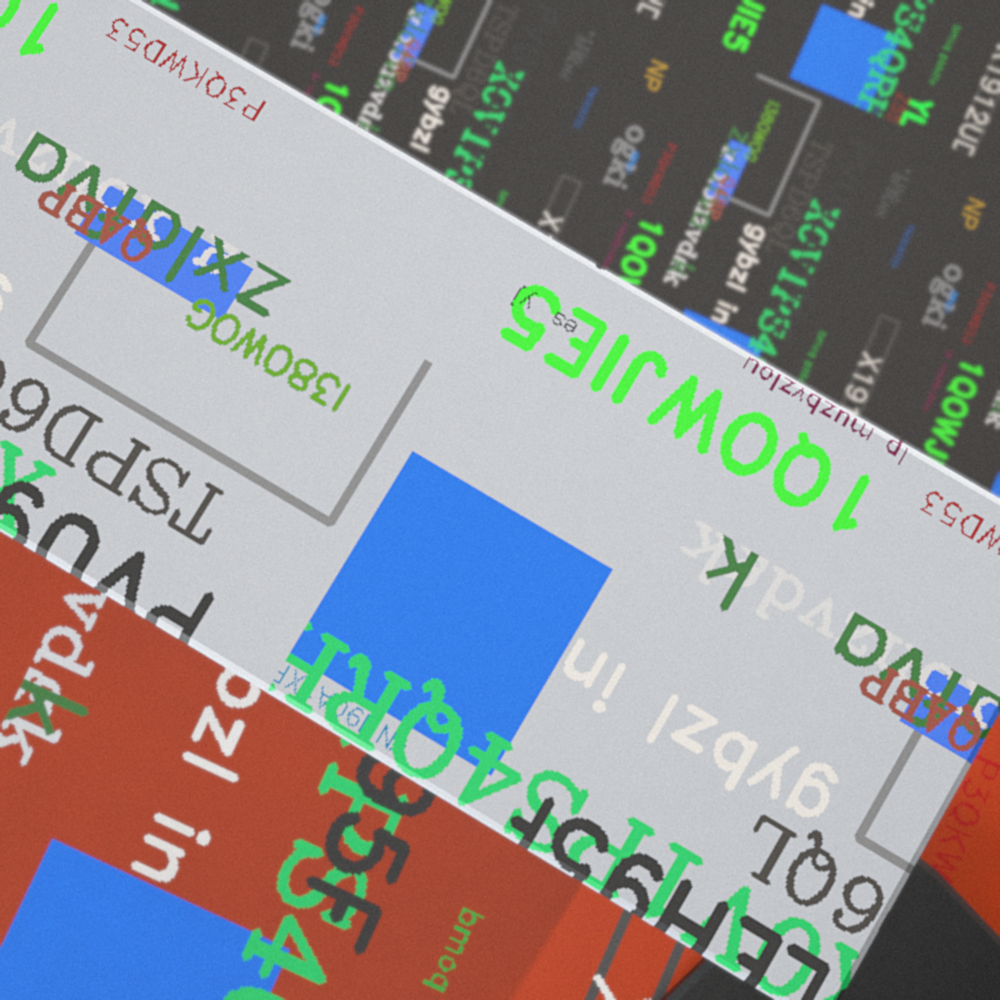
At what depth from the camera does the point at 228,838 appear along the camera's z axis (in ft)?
1.568

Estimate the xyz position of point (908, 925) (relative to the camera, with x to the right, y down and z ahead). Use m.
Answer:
(0.109, 0.113, 0.465)

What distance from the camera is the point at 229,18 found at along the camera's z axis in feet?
4.022

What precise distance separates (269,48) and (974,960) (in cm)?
92.2

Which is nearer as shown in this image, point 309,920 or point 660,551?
point 660,551

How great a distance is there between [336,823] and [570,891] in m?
0.066

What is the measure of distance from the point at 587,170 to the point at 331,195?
1050 millimetres

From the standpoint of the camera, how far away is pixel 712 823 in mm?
177

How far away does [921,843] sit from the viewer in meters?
0.177

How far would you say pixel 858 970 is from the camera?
0.464 metres

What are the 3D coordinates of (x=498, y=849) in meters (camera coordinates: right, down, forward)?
(0.000, 0.095, 0.477)

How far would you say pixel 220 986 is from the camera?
473 millimetres

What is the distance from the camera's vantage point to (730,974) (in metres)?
0.464

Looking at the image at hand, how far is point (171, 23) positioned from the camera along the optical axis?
0.612 ft

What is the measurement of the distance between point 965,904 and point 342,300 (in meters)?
0.342

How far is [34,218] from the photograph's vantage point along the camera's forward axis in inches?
7.24

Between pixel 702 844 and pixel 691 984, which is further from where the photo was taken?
pixel 691 984

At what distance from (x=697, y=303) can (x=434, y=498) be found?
40.95 inches

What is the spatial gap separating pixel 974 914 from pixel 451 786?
1.077 ft

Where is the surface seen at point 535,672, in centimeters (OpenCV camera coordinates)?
(0.4, 1.8, 17.8)
